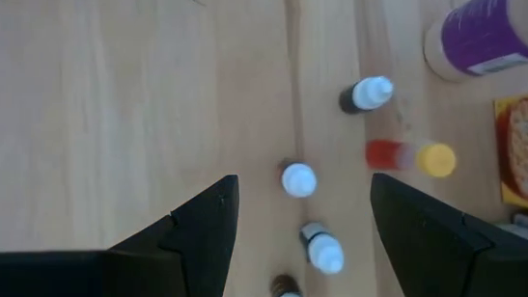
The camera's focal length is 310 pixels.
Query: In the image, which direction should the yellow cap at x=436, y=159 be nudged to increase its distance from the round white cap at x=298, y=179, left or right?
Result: right
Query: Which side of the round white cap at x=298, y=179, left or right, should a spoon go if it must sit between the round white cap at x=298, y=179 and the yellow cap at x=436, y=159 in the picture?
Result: right
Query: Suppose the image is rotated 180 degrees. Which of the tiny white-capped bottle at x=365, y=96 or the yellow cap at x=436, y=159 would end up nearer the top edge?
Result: the yellow cap
